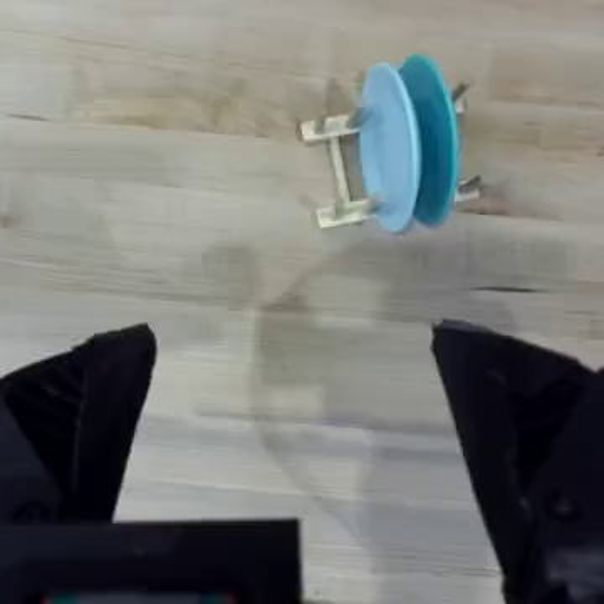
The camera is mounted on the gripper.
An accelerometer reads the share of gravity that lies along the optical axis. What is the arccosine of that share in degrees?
About 1 deg.
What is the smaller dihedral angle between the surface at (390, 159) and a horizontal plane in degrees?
About 84 deg.
